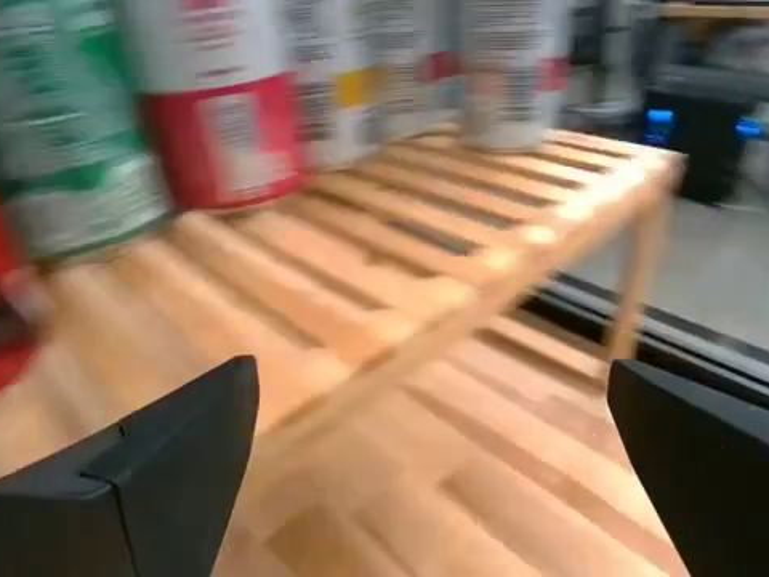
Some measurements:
Q: Going sideways, which direction moves the gripper toward the green can at (26,53): right or left?
A: left
Q: down or up in the image to bring the gripper closer to the green can at (26,53)?
A: up
Q: Relative to the red can at (204,42), is the gripper positioned on the left or the right in this image?
A: right
Q: Does pushing the gripper 5 cm ahead make its fingertips overshoot the red can at (204,42)? Yes or no?
A: No.
Q: Would going 4 cm forward take the gripper's fingertips beyond the green can at (26,53)? Yes or no?
A: No.
